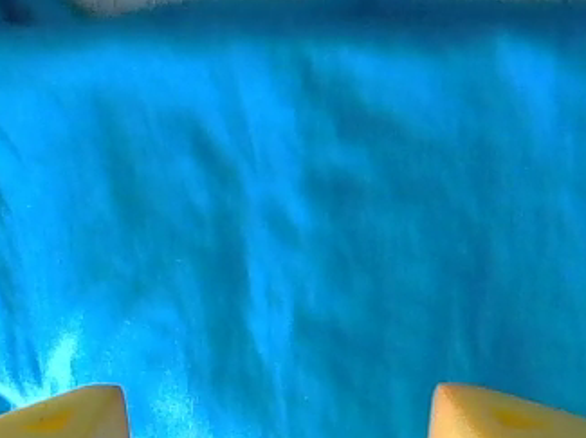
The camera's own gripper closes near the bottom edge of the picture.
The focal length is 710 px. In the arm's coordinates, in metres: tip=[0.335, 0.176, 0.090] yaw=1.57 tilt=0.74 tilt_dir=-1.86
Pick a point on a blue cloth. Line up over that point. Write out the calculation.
Blue cloth: pixel (274, 215)
Spot straight below the gripper: (490, 267)
Gap right in the picture ≈ -0.052 m
Gap up in the picture ≈ 0.000 m
Picture right, in the arm's axes = (cos(yaw), sin(yaw)) = (cos(1.57), sin(1.57)) = (0.001, 1.000)
Picture up, in the arm's axes = (-sin(yaw), cos(yaw)) = (-1.000, 0.001)
Move = gap right × picture right + gap up × picture up = -0.052 × (0.001, 1.000) + 0.000 × (-1.000, 0.001) = (0.000, -0.052) m
Goal = tip + move = (0.335, 0.176) + (0.000, -0.052) = (0.335, 0.124) m
Length of the move = √(0.000² + (-0.052)²) = 0.052 m
Already lined up (within 0.02 m)? 0.052 ≥ 0.02, so no
